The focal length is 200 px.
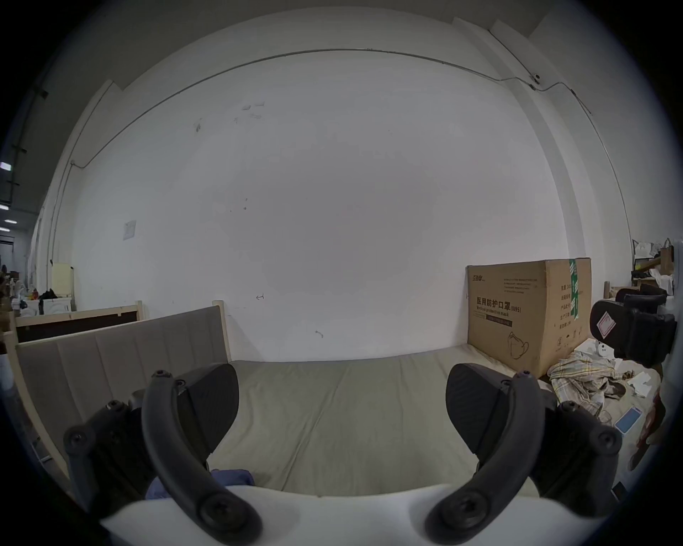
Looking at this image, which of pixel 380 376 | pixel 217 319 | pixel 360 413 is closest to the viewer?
pixel 360 413

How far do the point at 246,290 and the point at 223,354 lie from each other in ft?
1.361

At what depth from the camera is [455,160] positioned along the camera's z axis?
43.73 inches

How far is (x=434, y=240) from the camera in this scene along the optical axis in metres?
1.117

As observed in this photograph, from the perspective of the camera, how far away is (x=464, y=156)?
3.630 ft

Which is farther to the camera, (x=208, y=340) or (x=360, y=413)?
(x=208, y=340)

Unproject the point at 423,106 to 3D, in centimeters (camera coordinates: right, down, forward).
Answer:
(62.1, -128.4, 111.0)

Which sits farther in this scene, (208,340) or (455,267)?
(455,267)

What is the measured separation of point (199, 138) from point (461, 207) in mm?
2036

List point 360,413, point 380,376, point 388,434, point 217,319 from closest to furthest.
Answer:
point 388,434 < point 360,413 < point 380,376 < point 217,319

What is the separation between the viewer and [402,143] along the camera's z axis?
1121mm

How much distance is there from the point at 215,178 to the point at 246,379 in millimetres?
1268

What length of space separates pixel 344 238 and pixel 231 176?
871mm

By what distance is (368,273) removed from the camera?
1.115 metres

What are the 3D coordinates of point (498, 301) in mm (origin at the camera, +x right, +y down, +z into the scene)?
(789, 139, 819)

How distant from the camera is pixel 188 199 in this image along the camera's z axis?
1109 millimetres

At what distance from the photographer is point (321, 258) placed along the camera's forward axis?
111.4cm

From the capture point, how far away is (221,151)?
1117mm

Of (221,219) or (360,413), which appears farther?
(221,219)

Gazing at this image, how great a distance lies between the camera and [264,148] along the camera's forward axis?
112.1 cm

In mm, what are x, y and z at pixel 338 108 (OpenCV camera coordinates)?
(-26, -1175, 1127)

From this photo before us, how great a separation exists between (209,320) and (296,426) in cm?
74.7

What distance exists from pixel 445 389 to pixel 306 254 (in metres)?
0.950
